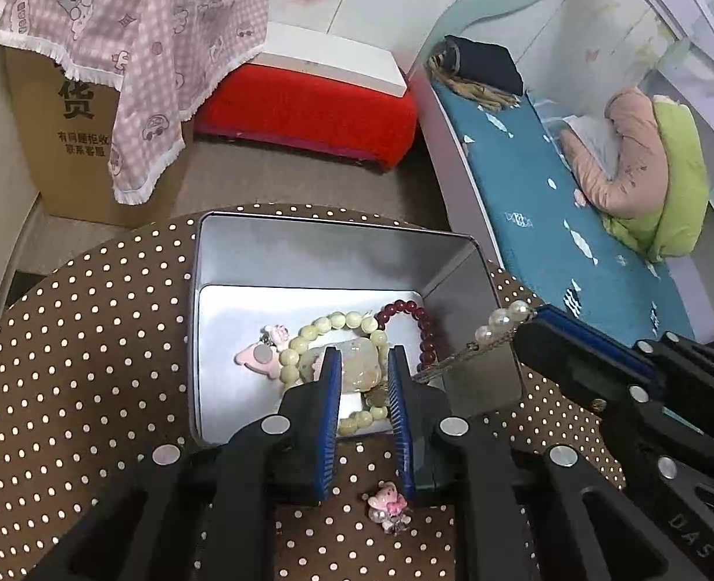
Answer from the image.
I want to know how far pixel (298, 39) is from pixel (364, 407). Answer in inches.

About 49.0in apart.

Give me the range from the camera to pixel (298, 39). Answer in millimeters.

About 1005mm.

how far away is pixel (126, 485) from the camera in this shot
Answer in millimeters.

Its depth is about 57mm.

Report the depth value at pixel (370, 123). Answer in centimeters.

Roughly 114.7cm.

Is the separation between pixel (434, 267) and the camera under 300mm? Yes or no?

yes

